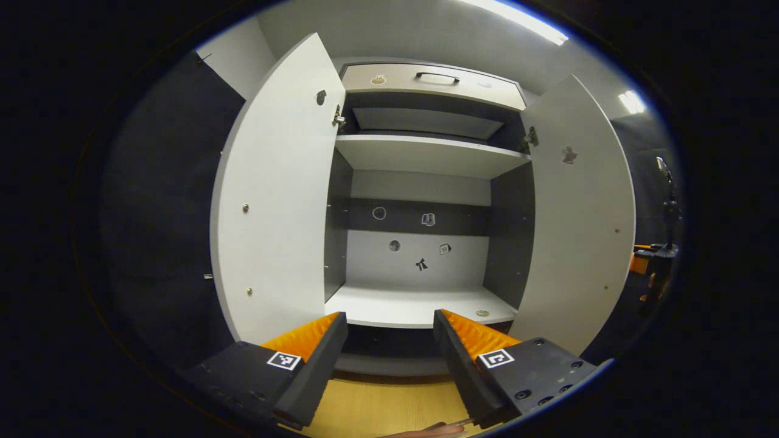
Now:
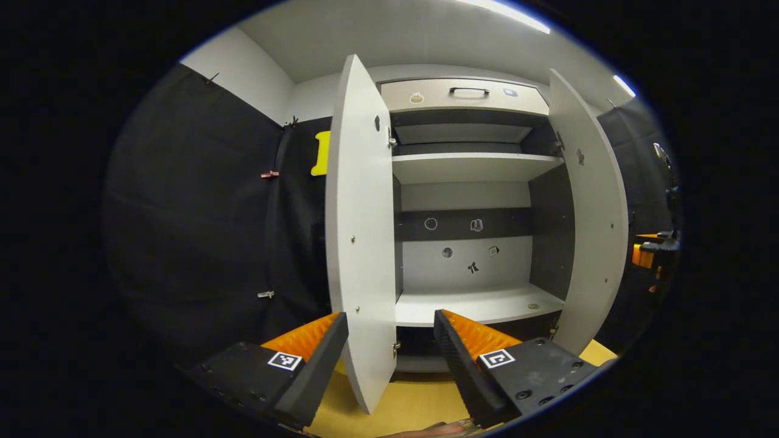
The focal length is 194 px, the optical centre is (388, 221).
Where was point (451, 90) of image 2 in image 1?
[418, 74]
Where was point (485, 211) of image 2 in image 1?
[440, 206]
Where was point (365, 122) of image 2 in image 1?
[302, 91]
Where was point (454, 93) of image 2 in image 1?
[421, 77]
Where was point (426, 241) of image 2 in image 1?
[373, 231]
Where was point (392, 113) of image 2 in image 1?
[349, 93]
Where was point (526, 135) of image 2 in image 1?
[495, 130]
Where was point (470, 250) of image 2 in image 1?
[419, 246]
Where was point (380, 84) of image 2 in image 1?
[346, 65]
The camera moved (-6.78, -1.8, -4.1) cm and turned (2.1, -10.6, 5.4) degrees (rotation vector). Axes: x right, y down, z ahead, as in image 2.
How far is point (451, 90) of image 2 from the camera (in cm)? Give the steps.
Match in image 1: (418, 74)
Lens distortion: too large to triangulate
Estimated depth ~ 41.5 cm
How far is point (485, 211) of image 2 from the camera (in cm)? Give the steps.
Match in image 1: (440, 206)
Lens distortion: too large to triangulate
Estimated depth ~ 65.5 cm
